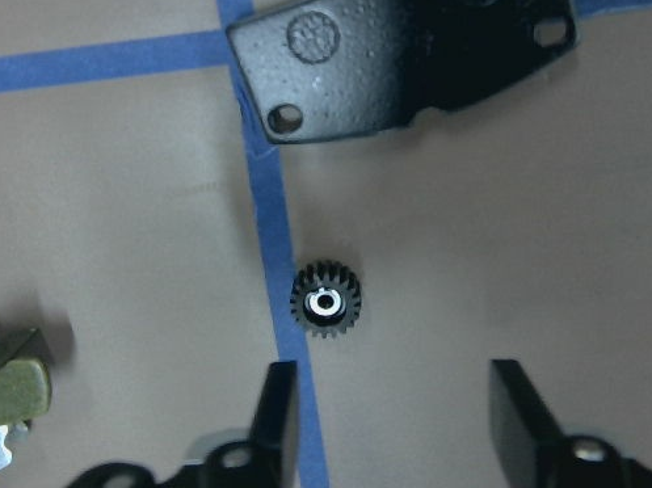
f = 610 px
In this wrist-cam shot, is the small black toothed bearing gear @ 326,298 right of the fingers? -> No.
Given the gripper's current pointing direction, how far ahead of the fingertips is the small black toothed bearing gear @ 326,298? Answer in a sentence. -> The approach depth from the fingertips to the small black toothed bearing gear @ 326,298 is about 2.8 cm.
